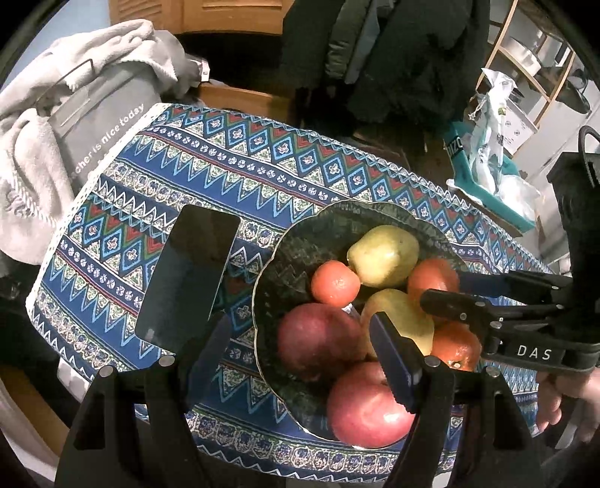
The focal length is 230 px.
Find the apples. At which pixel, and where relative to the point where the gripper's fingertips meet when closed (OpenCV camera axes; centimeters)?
(318, 338), offset (1.5, 2.6, 2.7)

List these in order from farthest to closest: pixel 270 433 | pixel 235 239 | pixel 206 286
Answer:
pixel 235 239, pixel 206 286, pixel 270 433

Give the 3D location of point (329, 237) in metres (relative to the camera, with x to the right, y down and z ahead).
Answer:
(0.032, -0.015, 0.233)

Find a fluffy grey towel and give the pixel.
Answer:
(29, 161)

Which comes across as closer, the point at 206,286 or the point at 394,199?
the point at 206,286

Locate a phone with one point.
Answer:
(187, 273)

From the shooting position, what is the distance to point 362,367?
0.14 metres

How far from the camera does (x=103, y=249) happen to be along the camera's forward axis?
7.71 inches

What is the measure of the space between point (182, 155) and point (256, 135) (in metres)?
0.10

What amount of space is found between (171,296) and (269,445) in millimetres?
169

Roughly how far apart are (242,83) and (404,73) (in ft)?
1.73

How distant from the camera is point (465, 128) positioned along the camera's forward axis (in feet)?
1.46

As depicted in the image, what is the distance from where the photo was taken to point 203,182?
25.9cm

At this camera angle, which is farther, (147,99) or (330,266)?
(147,99)

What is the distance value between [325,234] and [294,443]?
0.675 feet

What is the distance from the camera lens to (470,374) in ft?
0.20

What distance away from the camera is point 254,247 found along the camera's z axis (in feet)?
0.81

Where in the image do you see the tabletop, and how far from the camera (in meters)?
(263, 165), 0.274 meters

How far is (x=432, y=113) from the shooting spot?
42.3 cm

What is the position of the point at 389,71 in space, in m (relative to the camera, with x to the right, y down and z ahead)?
(0.177, -0.350, 0.316)

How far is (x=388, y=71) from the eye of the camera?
31.6 cm
